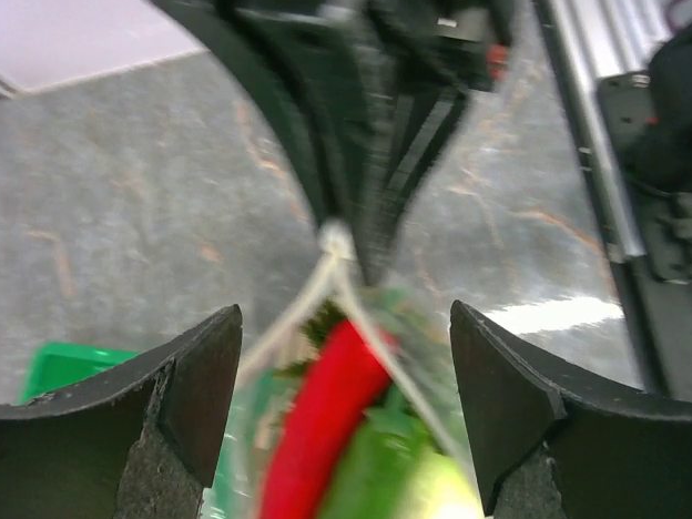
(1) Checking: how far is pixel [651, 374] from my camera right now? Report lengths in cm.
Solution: approximately 34.0 cm
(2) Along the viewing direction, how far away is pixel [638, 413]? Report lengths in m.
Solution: approximately 0.061 m
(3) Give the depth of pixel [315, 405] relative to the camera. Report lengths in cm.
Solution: approximately 18.7 cm
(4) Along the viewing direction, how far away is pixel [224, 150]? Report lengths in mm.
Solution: approximately 485 mm
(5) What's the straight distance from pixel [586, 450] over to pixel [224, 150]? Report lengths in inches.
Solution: approximately 18.9 in
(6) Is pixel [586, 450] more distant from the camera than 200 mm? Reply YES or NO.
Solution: NO
